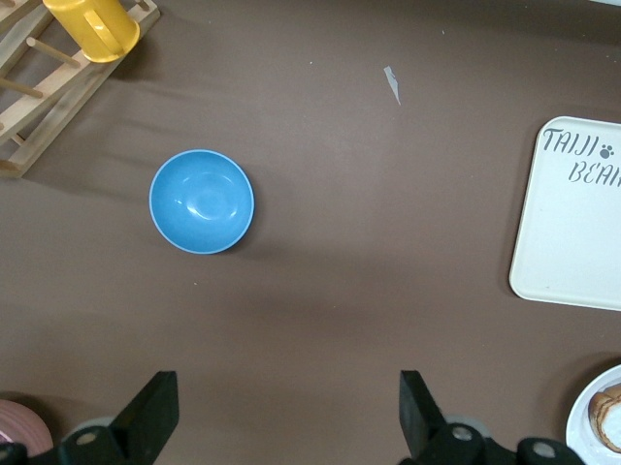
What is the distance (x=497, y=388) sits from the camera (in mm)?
579

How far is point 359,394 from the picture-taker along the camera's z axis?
57.8 centimetres

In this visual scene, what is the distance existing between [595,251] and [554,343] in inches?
5.95

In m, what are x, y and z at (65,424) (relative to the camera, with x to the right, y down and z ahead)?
(-0.387, 0.293, 0.580)

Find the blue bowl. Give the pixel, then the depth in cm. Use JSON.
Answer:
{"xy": [202, 201], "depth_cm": 52.5}

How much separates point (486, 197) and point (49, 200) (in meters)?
0.628

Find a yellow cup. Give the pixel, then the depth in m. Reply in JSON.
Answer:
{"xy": [92, 27], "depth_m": 0.407}

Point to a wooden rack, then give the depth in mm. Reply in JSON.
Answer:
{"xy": [39, 107], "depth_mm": 452}

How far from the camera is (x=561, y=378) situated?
578mm

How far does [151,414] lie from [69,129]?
532mm

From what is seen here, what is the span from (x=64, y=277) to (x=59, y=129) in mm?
213

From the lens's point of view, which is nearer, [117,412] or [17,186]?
[17,186]

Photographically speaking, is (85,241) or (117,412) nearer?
(85,241)

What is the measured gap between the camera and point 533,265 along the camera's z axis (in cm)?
55.2

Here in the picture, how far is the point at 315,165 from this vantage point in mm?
532

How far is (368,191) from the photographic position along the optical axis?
21.16 inches

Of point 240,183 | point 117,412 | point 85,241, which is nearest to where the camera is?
point 240,183

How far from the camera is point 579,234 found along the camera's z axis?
0.547 meters

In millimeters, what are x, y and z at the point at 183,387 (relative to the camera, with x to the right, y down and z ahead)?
(-199, 232, 574)

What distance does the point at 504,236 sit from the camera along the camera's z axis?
21.57 inches
